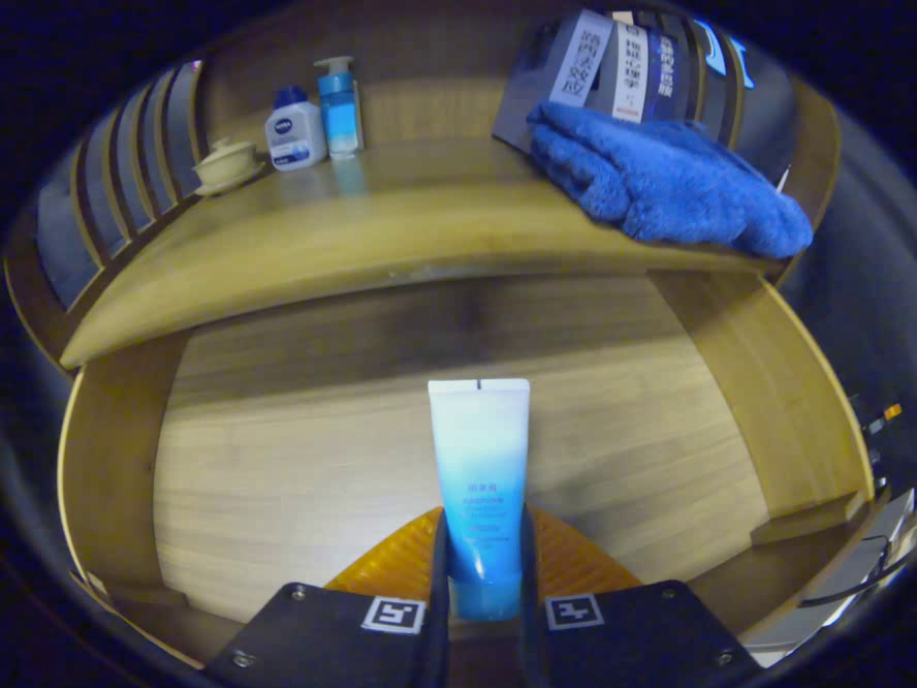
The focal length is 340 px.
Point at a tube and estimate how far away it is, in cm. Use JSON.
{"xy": [479, 486], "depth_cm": 11.9}
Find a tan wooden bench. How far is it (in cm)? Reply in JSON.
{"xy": [313, 247], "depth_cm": 13.4}
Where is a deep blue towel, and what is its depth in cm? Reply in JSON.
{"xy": [665, 181], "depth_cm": 11.2}
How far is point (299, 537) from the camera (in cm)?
17.5
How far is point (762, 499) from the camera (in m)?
0.195
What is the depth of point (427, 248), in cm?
13.1
